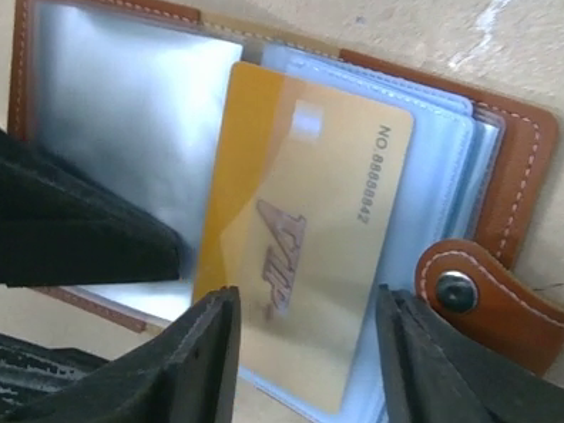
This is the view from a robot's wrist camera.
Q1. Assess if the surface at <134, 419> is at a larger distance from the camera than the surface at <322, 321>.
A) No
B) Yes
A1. A

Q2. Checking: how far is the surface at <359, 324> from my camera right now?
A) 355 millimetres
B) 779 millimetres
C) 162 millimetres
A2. C

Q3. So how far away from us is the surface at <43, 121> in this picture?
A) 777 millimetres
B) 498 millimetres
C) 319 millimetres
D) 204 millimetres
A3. D

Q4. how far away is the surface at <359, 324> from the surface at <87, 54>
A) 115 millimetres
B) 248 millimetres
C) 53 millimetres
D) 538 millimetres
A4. A

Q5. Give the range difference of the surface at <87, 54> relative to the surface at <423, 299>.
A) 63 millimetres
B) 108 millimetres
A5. A

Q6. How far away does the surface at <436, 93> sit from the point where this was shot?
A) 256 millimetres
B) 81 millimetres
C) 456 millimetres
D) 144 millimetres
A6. D

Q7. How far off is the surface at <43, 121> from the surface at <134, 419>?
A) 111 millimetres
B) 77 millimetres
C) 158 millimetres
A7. C

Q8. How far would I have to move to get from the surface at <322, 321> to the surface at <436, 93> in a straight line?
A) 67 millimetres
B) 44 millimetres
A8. A

